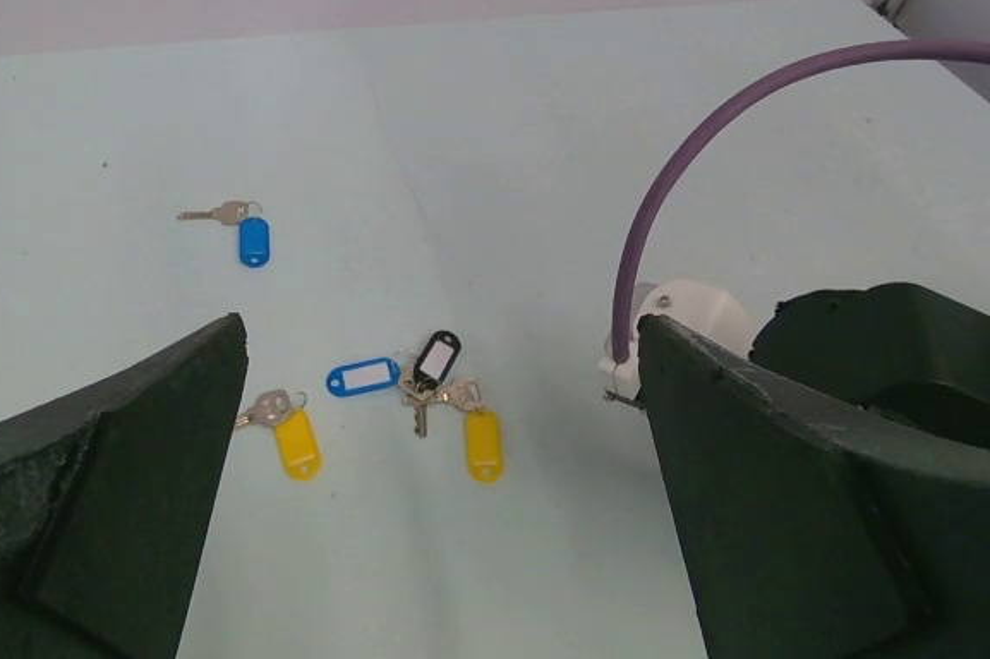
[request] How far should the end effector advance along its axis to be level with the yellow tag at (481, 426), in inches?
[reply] That'd be 4.1 inches.
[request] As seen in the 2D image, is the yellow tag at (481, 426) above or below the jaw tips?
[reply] The yellow tag at (481, 426) appears below the jaw tips in the 2D image.
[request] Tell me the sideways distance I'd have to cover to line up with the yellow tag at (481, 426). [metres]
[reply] Something like 0.024 metres to the right.
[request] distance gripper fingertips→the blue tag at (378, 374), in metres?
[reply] Around 0.302 metres to the blue tag at (378, 374).
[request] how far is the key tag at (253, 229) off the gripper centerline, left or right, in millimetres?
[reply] About 144 millimetres to the left, I think.
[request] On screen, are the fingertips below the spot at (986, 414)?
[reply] No.
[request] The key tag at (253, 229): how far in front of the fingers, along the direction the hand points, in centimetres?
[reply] I'd say 25.6 centimetres.
